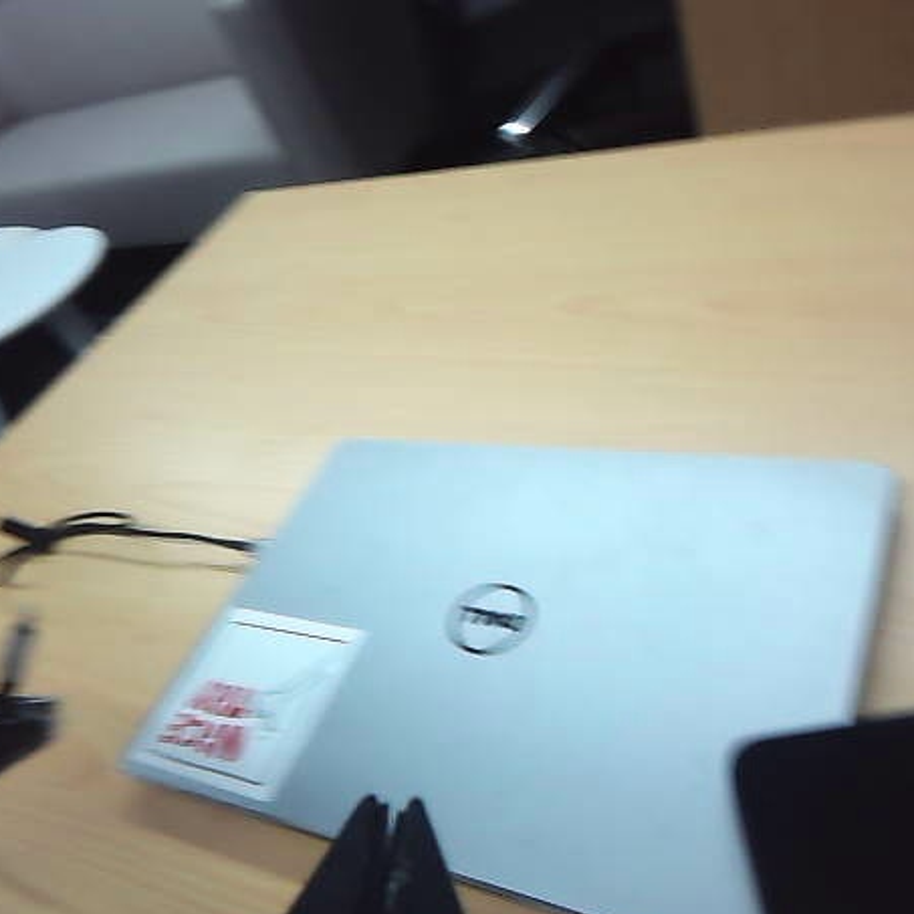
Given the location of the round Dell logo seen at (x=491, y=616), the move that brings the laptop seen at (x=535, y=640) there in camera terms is 0.020m to the left, 0.008m up and 0.019m forward.
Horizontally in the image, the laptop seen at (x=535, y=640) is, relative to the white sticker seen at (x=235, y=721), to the right.
